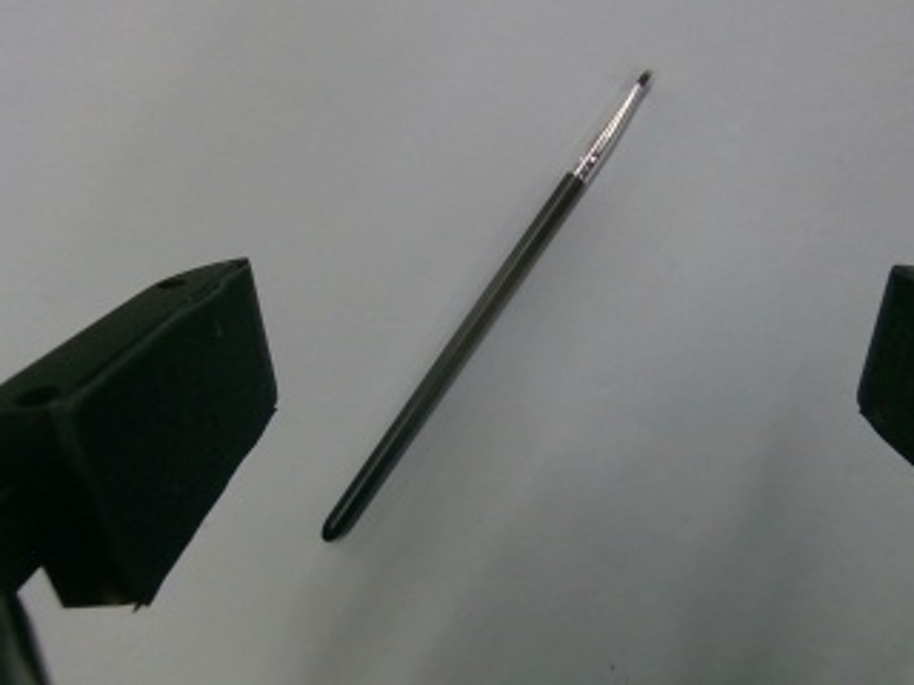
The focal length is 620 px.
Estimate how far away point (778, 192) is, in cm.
16.3
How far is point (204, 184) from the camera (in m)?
0.17
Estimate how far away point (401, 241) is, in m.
0.17
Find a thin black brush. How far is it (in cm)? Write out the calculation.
Location: (475, 323)
Edge pixels: (326, 540), (650, 73)
Size in pixels = √((650 − 326)² + (540 − 73)²) = 568 px
Physical size ≈ 14.9 cm
Distance = focal length × physical size / size in pixels = 620 × 14.9 / 568 = 16.3 cm
